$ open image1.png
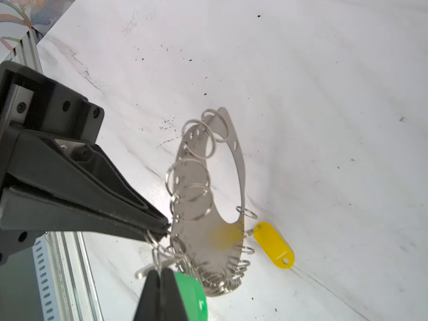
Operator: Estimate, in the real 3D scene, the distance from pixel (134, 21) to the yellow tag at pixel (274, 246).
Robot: The 3D distance between pixel (134, 21) and the yellow tag at pixel (274, 246) comes to 0.381 m.
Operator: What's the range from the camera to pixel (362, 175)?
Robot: The depth of pixel (362, 175) is 0.274 m.
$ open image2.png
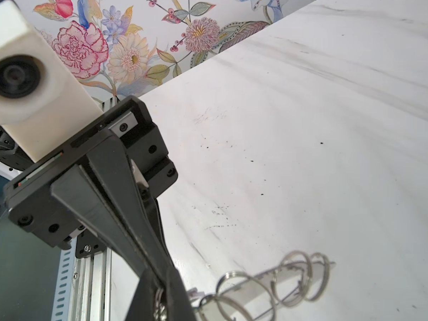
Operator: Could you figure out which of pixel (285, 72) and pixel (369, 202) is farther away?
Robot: From the camera's viewpoint, the farther of pixel (285, 72) and pixel (369, 202) is pixel (285, 72).
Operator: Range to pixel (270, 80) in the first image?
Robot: The z-distance from the camera to pixel (270, 80) in the first image is 0.308 m.
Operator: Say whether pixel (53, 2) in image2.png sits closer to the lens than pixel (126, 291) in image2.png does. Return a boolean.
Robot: false
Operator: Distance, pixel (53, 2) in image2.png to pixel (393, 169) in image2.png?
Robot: As the crow flies, pixel (53, 2) in image2.png to pixel (393, 169) in image2.png is 0.653 m.
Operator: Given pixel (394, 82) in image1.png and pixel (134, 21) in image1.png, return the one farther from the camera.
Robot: Between pixel (394, 82) in image1.png and pixel (134, 21) in image1.png, the more distant from the lens is pixel (134, 21) in image1.png.
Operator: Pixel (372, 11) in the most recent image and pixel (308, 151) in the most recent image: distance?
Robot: The segment joining pixel (372, 11) in the most recent image and pixel (308, 151) in the most recent image has a length of 0.289 m.
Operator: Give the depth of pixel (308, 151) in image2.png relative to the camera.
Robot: In camera coordinates, pixel (308, 151) in image2.png has a depth of 0.401 m.
